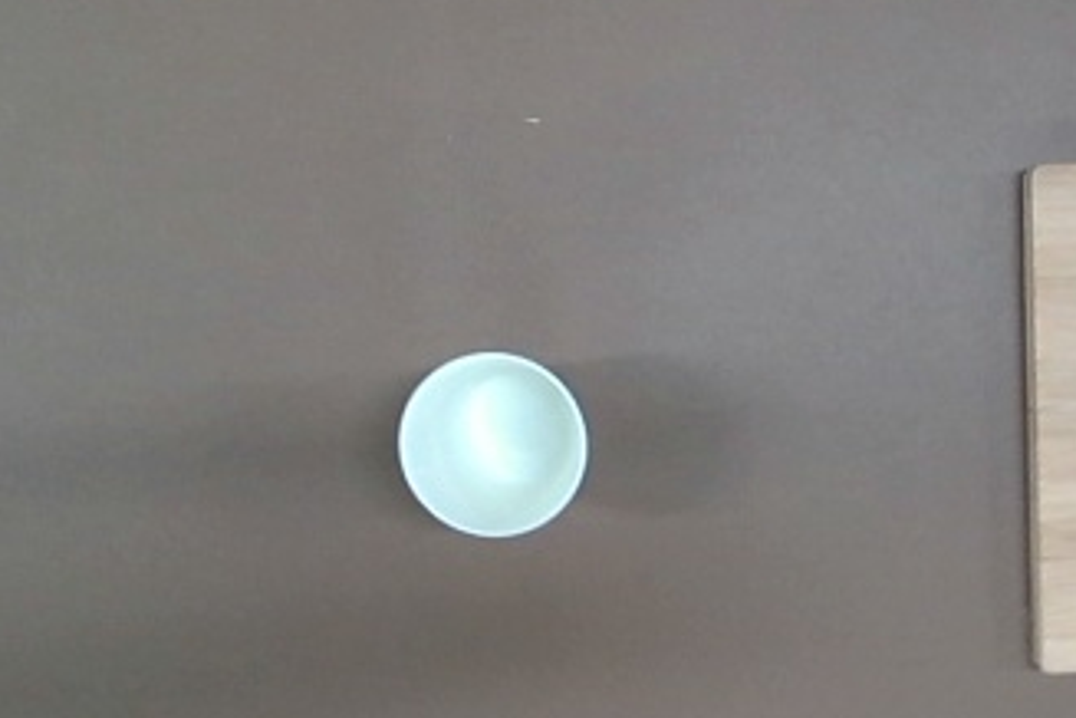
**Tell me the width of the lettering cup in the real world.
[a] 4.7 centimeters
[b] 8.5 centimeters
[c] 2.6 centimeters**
b

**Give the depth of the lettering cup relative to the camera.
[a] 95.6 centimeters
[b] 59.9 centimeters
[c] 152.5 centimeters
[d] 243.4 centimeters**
b

